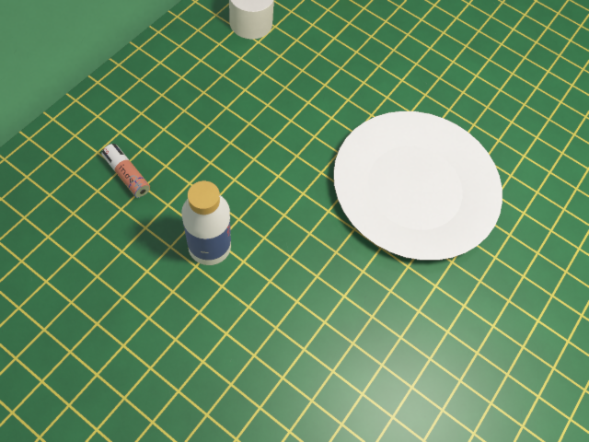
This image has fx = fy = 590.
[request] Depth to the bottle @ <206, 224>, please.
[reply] 575 mm
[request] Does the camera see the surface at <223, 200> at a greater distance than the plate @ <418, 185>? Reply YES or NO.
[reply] NO
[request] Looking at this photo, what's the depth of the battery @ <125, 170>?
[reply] 678 mm
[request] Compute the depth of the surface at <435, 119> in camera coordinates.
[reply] 751 mm
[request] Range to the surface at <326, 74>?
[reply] 791 mm
